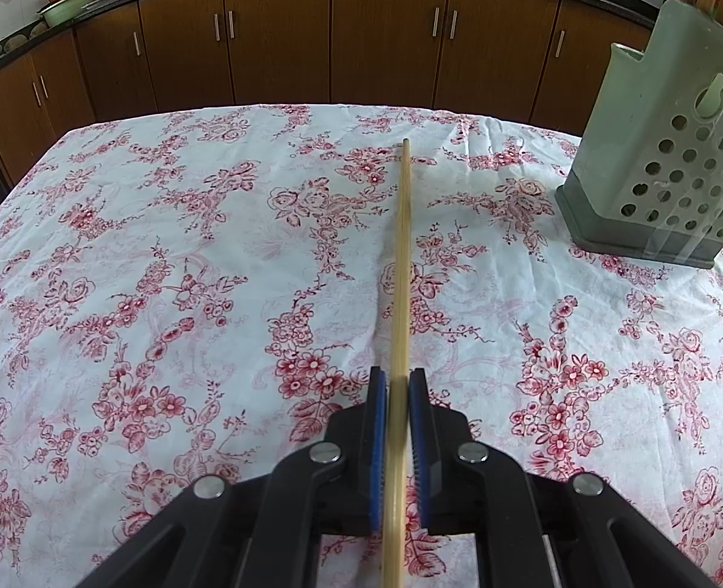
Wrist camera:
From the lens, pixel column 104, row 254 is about 6 inches away.
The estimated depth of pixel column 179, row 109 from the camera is 48 inches.
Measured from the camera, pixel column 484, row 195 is 8 inches away.
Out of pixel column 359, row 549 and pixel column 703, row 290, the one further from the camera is pixel column 703, row 290.
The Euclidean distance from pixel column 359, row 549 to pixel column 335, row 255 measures 5 inches.
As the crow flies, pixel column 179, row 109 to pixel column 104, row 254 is 55 inches.
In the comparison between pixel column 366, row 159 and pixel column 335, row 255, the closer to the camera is pixel column 335, row 255.
